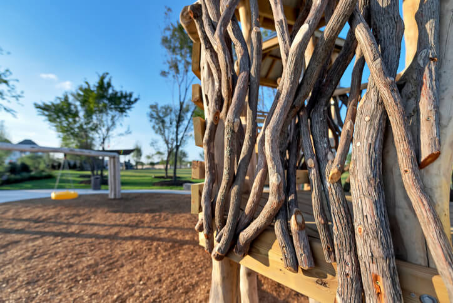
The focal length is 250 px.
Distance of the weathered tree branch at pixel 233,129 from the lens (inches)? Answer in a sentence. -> The image puts the weathered tree branch at pixel 233,129 at a depth of 39.0 inches.
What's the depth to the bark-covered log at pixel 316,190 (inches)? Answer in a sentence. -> The z-distance from the camera to the bark-covered log at pixel 316,190 is 33.4 inches.
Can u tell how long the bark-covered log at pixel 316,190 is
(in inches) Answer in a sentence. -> Judging from the image, the bark-covered log at pixel 316,190 is about 20.8 inches long.
